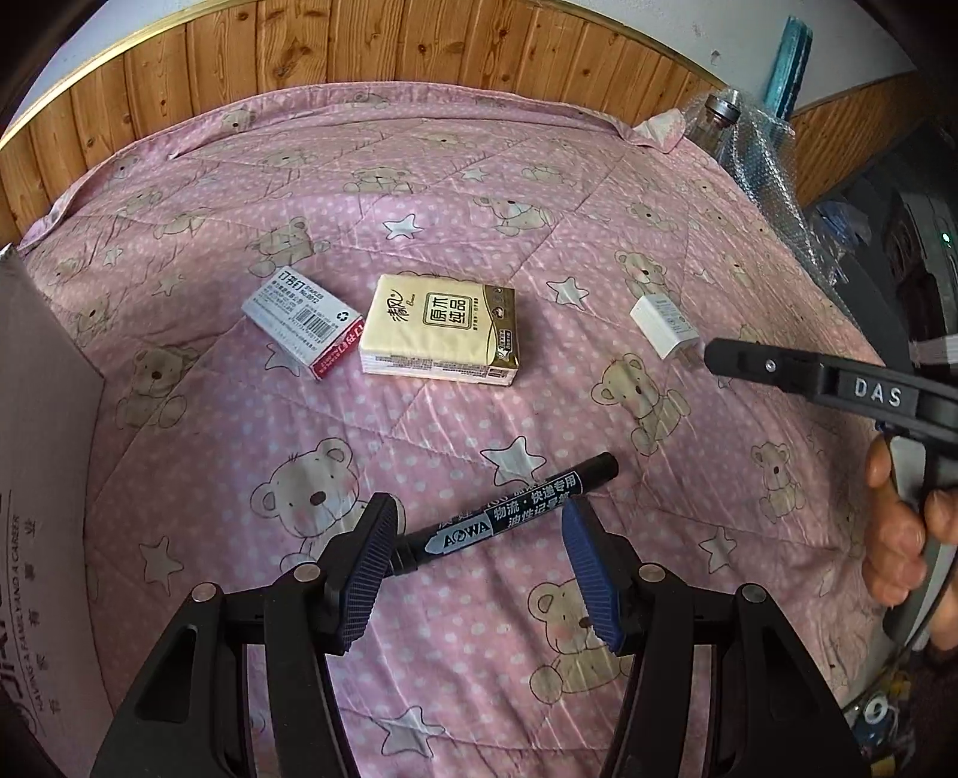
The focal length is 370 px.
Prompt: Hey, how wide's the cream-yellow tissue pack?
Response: 2.8 inches.

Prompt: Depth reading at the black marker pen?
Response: 5.7 inches.

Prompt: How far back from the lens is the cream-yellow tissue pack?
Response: 6.6 inches.

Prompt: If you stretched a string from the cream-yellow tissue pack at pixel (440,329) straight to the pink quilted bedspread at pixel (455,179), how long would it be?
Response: 8.3 inches.

